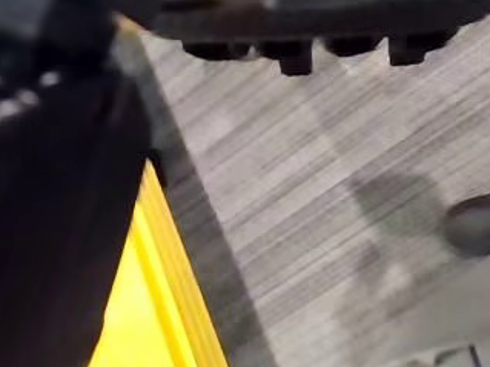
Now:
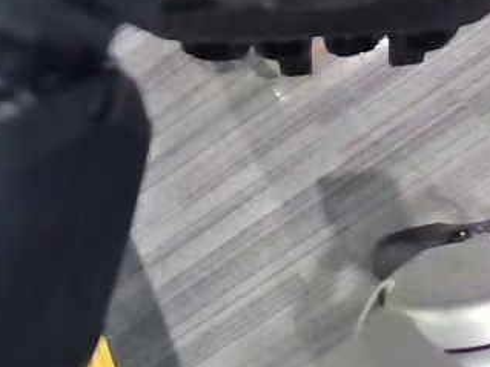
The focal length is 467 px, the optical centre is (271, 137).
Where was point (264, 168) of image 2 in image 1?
[334, 139]
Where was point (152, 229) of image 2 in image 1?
[230, 198]
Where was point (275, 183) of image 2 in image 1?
[345, 153]
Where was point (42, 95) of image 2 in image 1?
on the gripper
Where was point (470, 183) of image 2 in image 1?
out of view
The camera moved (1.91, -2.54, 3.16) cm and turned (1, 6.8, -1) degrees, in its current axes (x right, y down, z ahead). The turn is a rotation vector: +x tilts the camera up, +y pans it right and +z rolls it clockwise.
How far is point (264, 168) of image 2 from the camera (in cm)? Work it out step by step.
Same point in image 1: (334, 139)
Lens distortion: small
With the camera's turn undone = (334, 139) rotated by (-1, -6.8, 1) degrees = (278, 148)
Shift in y = 148 - 168 = -20 px
Pixels from centre = 148 - 137 = 11 px
Depth = (focal length * move down - pixels from centre * move ahead) / shift = (467 * (-2.54) - 11 * 3.16) / (-20) = (-1186.18 - 34.76) / (-20) = -1220.94 / (-20) = 61.0 cm
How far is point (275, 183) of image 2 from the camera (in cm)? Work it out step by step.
Same point in image 1: (345, 153)
Lens distortion: small
With the camera's turn undone = (345, 153) rotated by (-1, -6.8, 1) degrees = (289, 162)
Shift in y = 162 - 183 = -21 px
Pixels from centre = 162 - 137 = 25 px
Depth = (focal length * move down - pixels from centre * move ahead) / shift = (467 * (-2.54) - 25 * 3.16) / (-21) = (-1186.18 - 79) / (-21) = -1265.18 / (-21) = 60.2 cm
